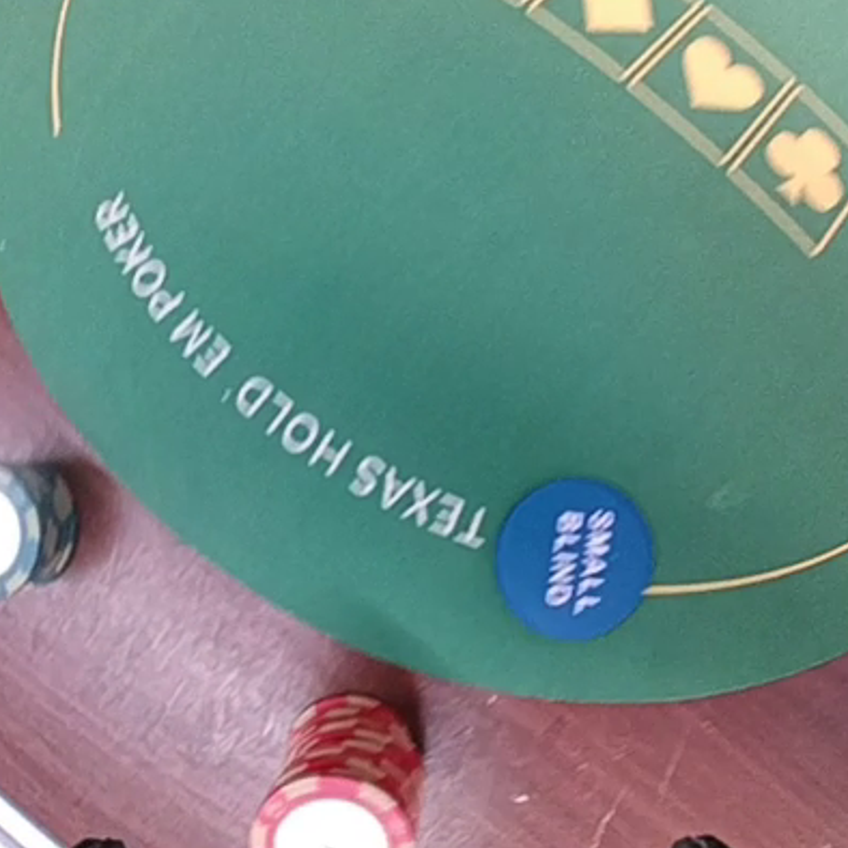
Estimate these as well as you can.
If I put my fingers on the left side of the blue disc located at (x=575, y=547), from the camera's view, are they between the blue disc located at (x=575, y=547) and the red striped poker chip located at (x=330, y=840)?

Yes

Imagine wiping the image blank with a sideways stroke beginning at the left border. Does the blue disc located at (x=575, y=547) vanish ahead of the centre point?

No

